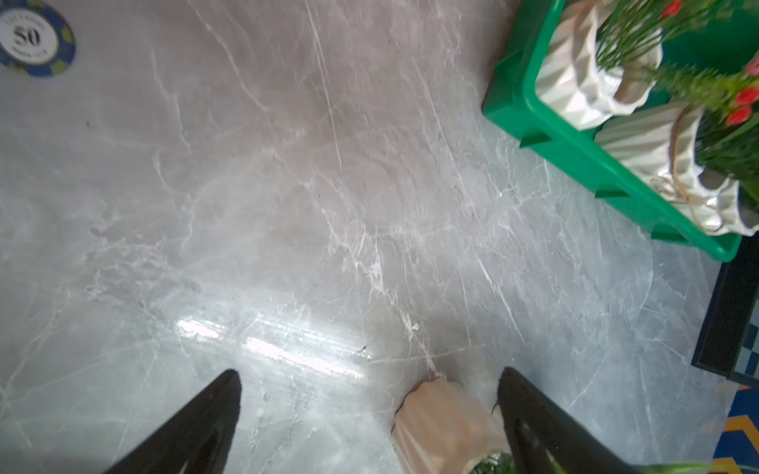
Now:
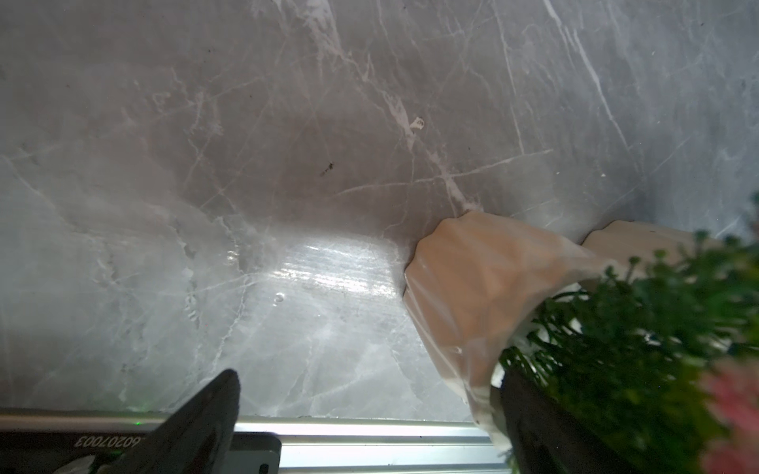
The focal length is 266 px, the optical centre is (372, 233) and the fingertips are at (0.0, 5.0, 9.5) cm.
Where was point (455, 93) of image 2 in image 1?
[437, 312]
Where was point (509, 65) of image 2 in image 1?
[466, 300]
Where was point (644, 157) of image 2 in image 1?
[534, 350]
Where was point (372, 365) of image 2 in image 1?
out of view
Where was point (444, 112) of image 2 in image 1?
[430, 322]
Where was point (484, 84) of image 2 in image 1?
[452, 309]
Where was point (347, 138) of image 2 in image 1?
[376, 333]
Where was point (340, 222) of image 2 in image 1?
[362, 381]
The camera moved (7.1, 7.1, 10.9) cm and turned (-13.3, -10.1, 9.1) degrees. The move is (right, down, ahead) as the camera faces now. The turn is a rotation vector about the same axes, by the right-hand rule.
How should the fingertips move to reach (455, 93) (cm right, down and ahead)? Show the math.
In image 1: (437, 312)
Lens distortion: small, but non-square pixels can throw off triangulation
Depth by eye ≈ 14.8 cm
Right of the camera ≈ 4.7 cm
Down from the camera ≈ -7.3 cm
Offset = (right, down, depth) - fingertips = (4.7, -7.3, 14.8) - (0.0, 5.0, 9.5) = (4.7, -12.3, 5.3) cm
Between the fingers? no
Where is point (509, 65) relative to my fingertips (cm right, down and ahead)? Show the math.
In image 1: (466, 300)
Lens distortion: small, but non-square pixels can throw off triangulation
Depth by eye ≈ 14.9 cm
Right of the camera ≈ 7.7 cm
Down from the camera ≈ -8.8 cm
Offset = (right, down, depth) - fingertips = (7.7, -8.8, 14.9) - (0.0, 5.0, 9.5) = (7.7, -13.8, 5.4) cm
Between the fingers? no
